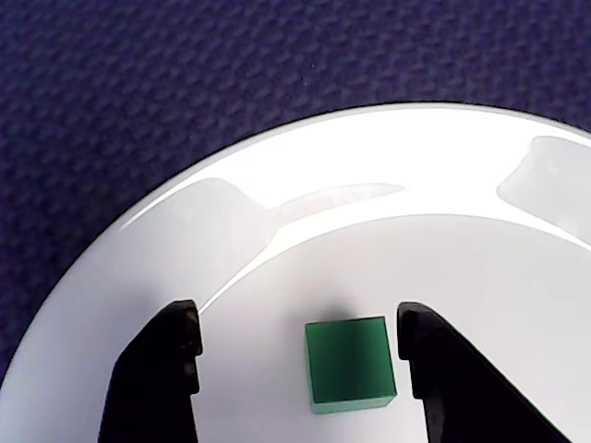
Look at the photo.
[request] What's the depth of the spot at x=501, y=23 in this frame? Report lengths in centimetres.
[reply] 17.9cm
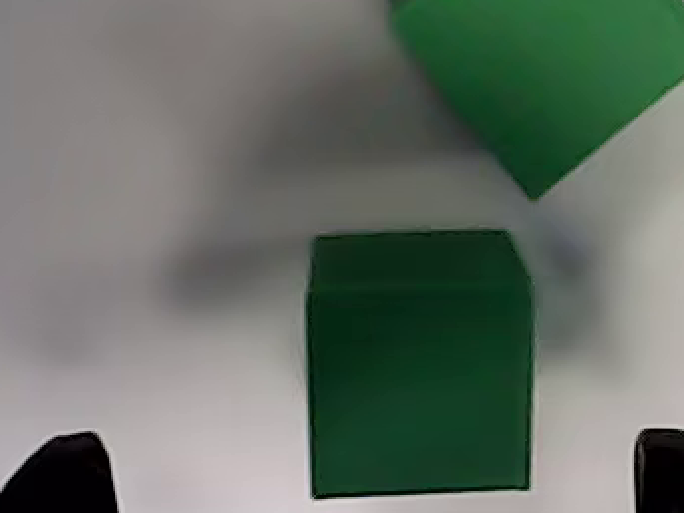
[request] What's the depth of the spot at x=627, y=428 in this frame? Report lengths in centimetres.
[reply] 12.0cm
